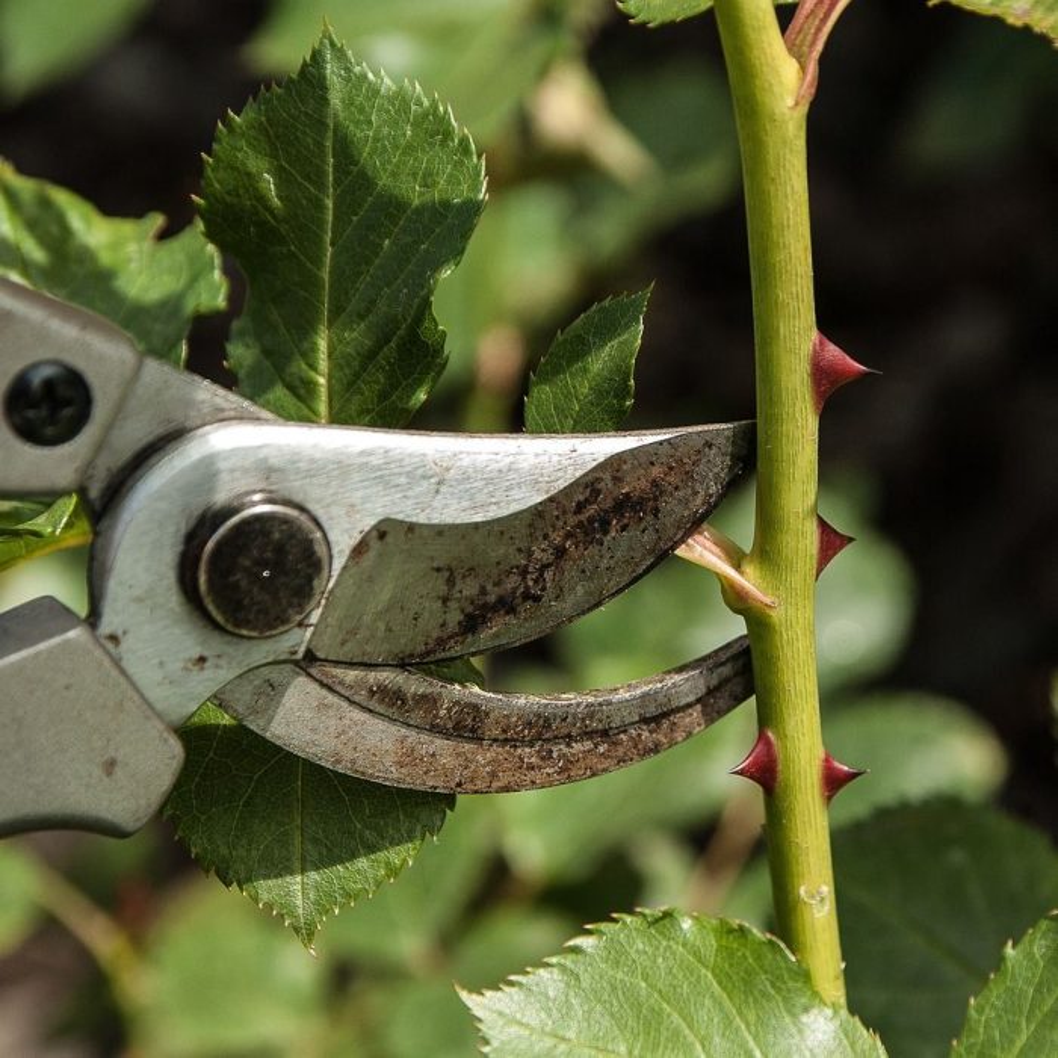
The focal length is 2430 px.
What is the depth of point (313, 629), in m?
0.273
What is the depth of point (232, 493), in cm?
26.3
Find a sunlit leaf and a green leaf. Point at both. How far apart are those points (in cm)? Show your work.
Sunlit leaf: pixel (667, 996), depth ≈ 28.1 cm
Green leaf: pixel (340, 238), depth ≈ 29.1 cm
Offset in the image plane ≈ 9.7 cm
Depth offset = 29.1 − 28.1 = 1.0 cm
Distance = √(offset in the image plane² + depth offset²) = √(9.7² + 1.0²) = 9.8 cm
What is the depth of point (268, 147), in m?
0.289
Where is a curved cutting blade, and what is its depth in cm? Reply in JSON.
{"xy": [479, 724], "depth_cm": 28.2}
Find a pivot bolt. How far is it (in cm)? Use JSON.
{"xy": [257, 567], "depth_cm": 26.6}
